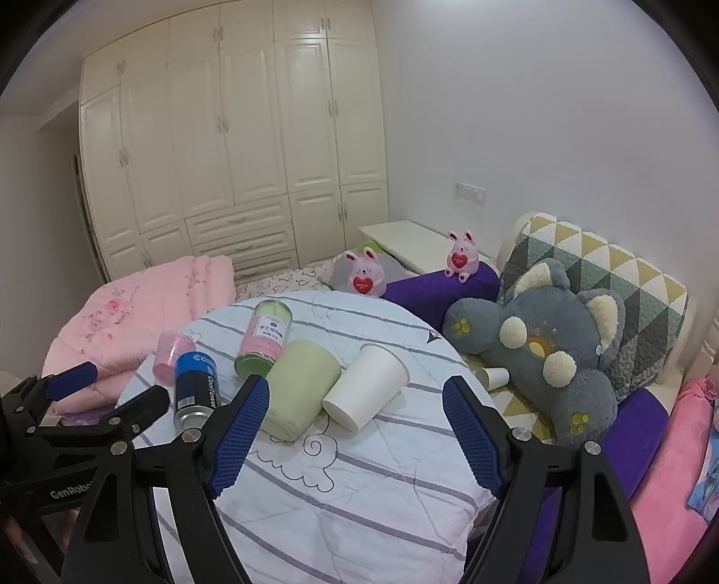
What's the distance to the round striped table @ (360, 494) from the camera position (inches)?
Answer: Approximately 8.8 in.
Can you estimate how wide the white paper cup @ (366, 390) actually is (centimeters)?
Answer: Approximately 6.0 cm.
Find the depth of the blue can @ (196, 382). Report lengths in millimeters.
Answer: It's 291 mm away.
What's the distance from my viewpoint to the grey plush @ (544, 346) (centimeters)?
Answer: It's about 59.4 cm away.
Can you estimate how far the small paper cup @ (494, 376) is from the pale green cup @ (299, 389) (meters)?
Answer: Roughly 0.605 m in a straight line.
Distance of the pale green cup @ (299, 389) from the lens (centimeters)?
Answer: About 28.3 cm from the camera.
